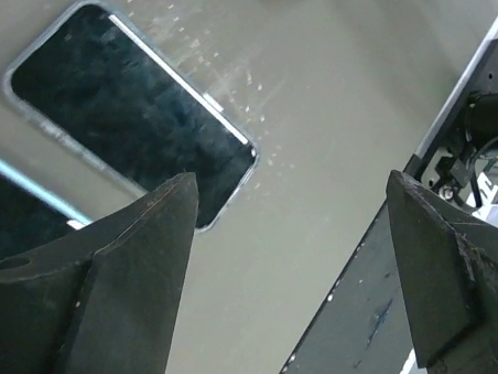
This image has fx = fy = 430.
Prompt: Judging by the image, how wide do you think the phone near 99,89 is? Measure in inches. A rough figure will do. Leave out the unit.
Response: 3

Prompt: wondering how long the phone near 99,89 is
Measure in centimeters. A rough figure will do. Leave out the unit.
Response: 15

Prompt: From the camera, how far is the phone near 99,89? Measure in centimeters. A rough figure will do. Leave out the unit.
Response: 25

